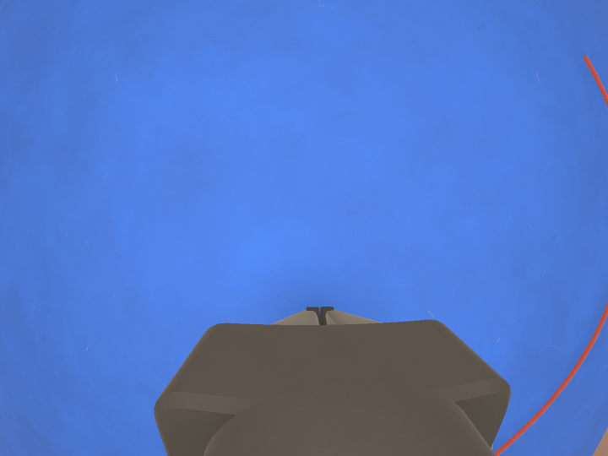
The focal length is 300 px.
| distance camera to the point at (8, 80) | 5.8 in |
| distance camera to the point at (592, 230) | 6.3 in |
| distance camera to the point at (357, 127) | 6.1 in |
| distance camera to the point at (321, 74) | 6.0 in |
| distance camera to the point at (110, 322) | 6.5 in |
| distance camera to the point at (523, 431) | 6.7 in |
